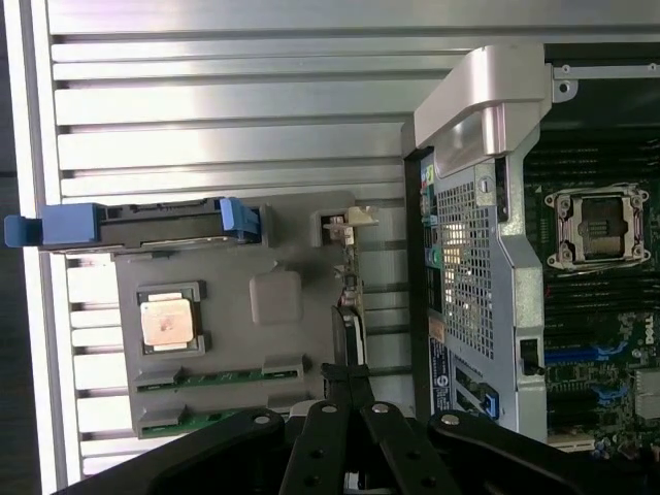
How far apart are the case at pixel (484, 102) and the holder at pixel (276, 299) in real space, point to point? In m, please.
Answer: Approx. 0.16 metres
Camera distance of the holder at pixel (276, 299)? In m, please.
Answer: Approx. 0.23 metres
Roughly how far is pixel (108, 437) from pixel (356, 253) in the actual scene? In m, please.
Answer: Approx. 0.29 metres
